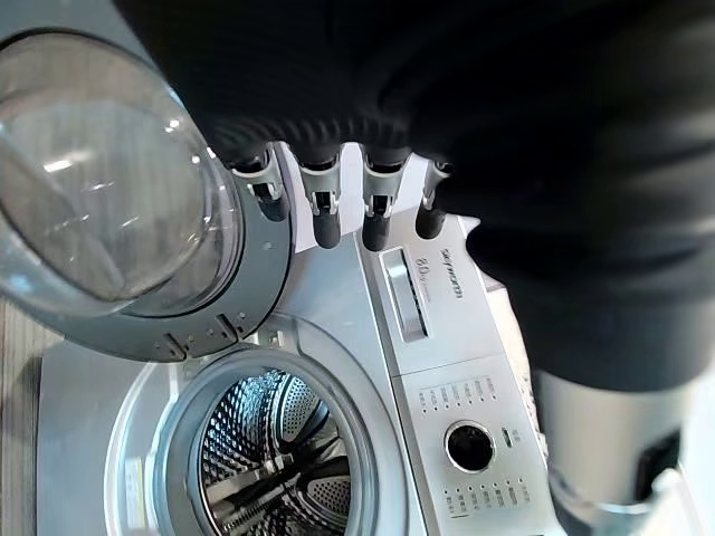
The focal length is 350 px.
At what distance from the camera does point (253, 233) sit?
38.5cm

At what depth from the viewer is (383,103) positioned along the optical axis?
6.5 centimetres

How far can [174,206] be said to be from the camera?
36.6 cm

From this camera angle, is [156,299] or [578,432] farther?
[156,299]

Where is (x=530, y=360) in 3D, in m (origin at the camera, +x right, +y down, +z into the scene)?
(0.038, 0.016, 0.080)

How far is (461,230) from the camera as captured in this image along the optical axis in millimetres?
429

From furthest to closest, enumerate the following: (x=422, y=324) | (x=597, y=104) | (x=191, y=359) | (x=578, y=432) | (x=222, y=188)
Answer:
(x=191, y=359) → (x=422, y=324) → (x=222, y=188) → (x=578, y=432) → (x=597, y=104)

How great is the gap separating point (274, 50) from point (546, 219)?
54 millimetres

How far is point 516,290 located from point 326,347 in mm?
393

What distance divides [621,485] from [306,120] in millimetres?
107

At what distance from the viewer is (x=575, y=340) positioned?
0.064 meters

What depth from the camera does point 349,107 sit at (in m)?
0.070

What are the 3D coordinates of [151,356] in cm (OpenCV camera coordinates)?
(-30.0, 9.4, 49.1)

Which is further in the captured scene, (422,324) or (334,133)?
(422,324)

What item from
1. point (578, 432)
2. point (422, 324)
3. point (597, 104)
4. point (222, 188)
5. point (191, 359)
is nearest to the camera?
point (597, 104)

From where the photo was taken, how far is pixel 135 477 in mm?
510

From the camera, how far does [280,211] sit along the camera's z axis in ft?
0.557

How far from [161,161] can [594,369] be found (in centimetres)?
39.2

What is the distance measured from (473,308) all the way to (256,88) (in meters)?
0.378

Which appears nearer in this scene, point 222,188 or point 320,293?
point 222,188

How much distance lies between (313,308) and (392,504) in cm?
24.7

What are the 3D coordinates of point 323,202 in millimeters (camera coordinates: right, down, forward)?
(-19, -39, 156)

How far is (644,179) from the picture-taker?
0.046 meters
